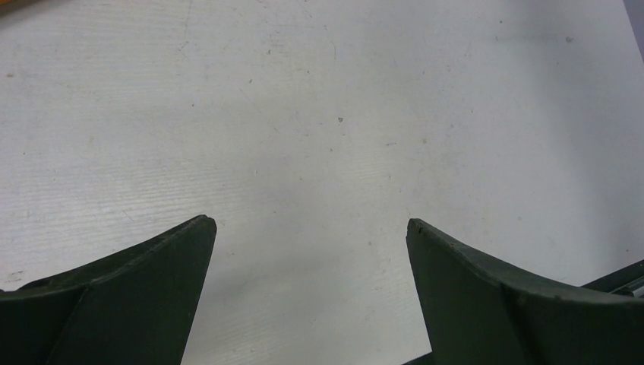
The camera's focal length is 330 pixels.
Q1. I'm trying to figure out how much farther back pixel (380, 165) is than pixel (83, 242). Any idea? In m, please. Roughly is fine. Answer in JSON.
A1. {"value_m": 0.10}

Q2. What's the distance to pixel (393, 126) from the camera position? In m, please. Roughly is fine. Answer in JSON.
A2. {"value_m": 0.32}

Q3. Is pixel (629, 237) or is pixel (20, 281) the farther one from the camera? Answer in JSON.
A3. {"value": "pixel (629, 237)"}

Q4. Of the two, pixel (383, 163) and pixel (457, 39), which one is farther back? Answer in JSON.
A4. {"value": "pixel (457, 39)"}

